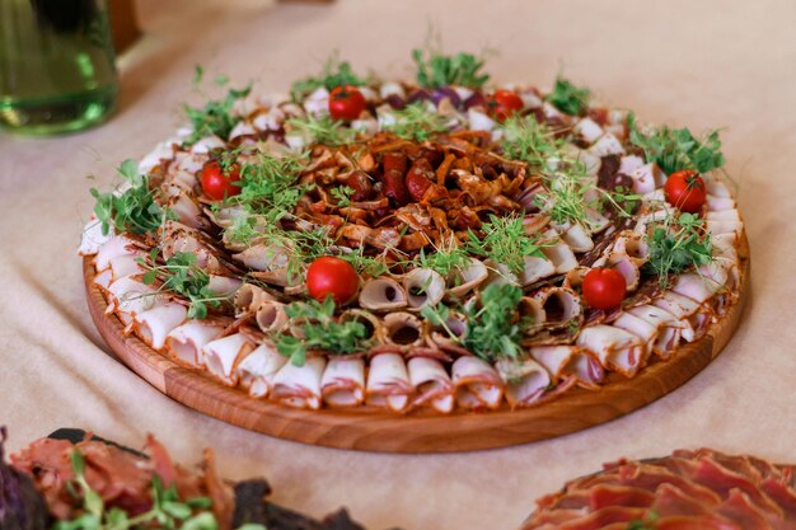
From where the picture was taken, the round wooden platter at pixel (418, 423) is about 803 millimetres away.
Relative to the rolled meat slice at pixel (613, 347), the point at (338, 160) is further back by 169 millimetres.
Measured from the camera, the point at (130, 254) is 917 millimetres away.
